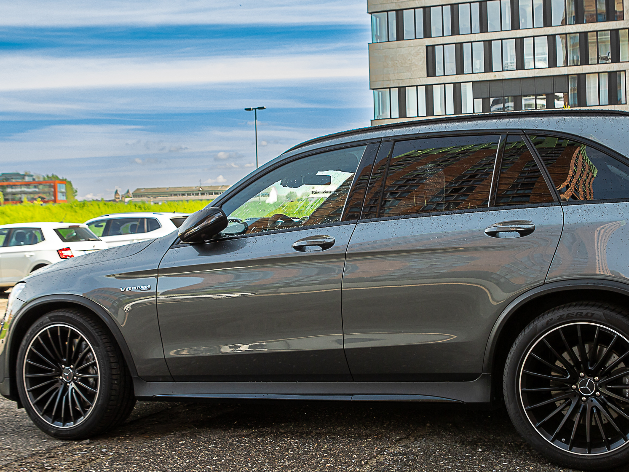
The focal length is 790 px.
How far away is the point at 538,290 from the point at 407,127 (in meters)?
1.21

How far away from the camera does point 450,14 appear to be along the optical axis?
62199 mm

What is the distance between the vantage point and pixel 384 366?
13.1ft

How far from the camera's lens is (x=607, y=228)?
11.7 ft

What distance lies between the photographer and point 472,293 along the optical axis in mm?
3779

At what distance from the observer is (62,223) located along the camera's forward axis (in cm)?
1593

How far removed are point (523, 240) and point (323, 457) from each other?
150 centimetres

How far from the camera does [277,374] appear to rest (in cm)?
425

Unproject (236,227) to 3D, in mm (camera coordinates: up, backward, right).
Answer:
(49, -4494, -436)

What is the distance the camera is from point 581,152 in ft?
12.5

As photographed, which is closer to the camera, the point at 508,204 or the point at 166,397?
the point at 508,204

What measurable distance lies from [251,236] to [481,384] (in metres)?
1.48

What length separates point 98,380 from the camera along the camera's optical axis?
4.63 meters

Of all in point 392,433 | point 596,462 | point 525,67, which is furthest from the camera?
point 525,67

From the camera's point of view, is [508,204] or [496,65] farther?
[496,65]

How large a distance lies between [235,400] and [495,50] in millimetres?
60964

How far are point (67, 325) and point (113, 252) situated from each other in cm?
49

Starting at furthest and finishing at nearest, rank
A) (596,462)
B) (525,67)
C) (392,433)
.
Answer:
(525,67) > (392,433) > (596,462)

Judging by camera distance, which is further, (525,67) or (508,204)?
(525,67)

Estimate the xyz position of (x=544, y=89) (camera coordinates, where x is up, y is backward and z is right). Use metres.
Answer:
(11.32, -59.69, 17.69)

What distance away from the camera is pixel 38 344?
4.82 m

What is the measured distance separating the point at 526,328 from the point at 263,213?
1.62m

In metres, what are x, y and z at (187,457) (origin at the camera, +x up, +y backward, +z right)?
(-1.16, -4.23, -0.66)
